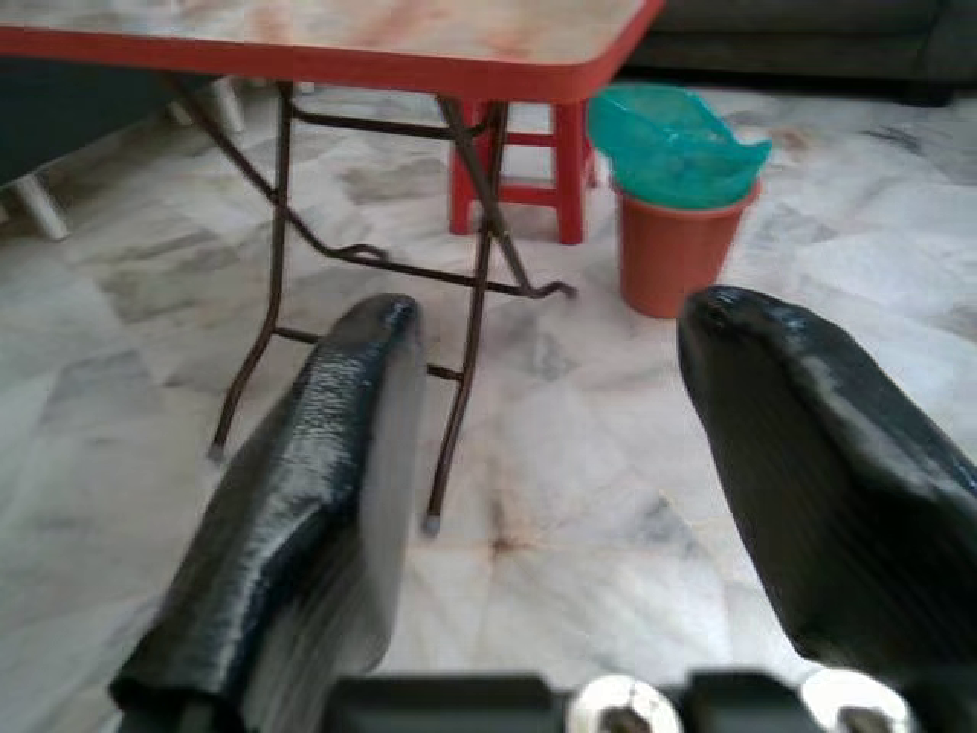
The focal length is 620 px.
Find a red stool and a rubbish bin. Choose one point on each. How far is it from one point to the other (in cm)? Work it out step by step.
Red stool: at (574, 174), depth ≈ 128.8 cm
Rubbish bin: at (687, 184), depth ≈ 99.5 cm
Gap across the image ≈ 17.3 cm
Depth gap = 128.8 − 99.5 = 29.3 cm
Straight-line distance = √(gap across the image² + depth gap²) = √(17.3² + 29.3²) = 34.0 cm
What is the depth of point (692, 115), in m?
1.09
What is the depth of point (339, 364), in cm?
6.8
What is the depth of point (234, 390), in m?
1.01
